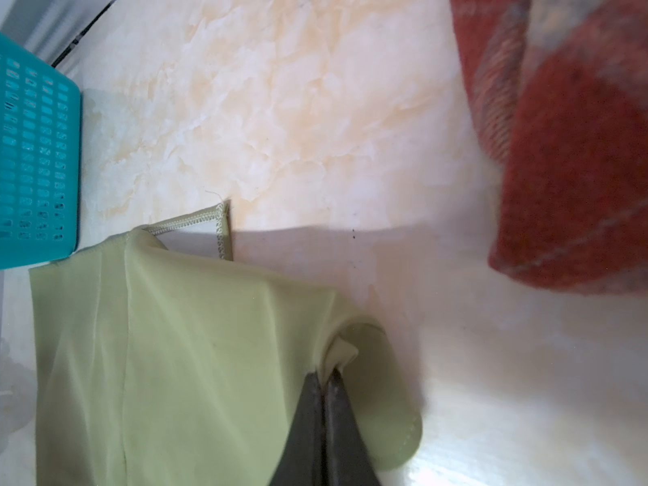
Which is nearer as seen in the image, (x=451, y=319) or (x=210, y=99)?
(x=451, y=319)

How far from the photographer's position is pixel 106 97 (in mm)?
288

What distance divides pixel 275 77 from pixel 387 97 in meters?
0.08

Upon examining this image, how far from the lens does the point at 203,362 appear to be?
17.1 cm

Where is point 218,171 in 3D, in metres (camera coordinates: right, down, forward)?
(-0.074, -0.048, 0.191)

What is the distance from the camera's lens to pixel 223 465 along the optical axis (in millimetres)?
162

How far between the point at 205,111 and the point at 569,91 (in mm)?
210

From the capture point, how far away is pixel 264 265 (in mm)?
167

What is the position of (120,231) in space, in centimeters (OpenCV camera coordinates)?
(-19.4, -1.1, 26.0)

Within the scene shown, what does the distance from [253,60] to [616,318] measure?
0.21 meters

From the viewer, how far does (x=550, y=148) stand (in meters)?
0.06

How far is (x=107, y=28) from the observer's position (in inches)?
11.49

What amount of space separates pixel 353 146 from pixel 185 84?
0.17 m

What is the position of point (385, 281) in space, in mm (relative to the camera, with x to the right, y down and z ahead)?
(29, 16, 129)

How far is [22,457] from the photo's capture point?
0.39m

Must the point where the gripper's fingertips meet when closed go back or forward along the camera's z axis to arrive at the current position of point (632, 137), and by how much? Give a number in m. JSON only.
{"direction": "back", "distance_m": 0.041}

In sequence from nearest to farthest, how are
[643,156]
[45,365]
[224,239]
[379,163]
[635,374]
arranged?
[643,156], [635,374], [379,163], [224,239], [45,365]

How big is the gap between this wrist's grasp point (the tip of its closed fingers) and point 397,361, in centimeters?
4.5

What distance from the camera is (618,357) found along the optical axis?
8.9 cm

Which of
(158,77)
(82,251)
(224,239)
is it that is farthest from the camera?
(82,251)

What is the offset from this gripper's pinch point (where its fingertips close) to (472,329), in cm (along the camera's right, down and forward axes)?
(6.1, -1.5, 1.4)

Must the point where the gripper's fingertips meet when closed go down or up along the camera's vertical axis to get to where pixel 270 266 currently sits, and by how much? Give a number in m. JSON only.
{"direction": "up", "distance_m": 0.034}

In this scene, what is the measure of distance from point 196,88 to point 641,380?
278 millimetres

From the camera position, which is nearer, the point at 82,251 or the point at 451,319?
the point at 451,319

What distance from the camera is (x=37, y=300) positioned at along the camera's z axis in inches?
13.61

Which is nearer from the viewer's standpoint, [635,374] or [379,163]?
[635,374]

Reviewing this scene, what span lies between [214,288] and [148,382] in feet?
0.35
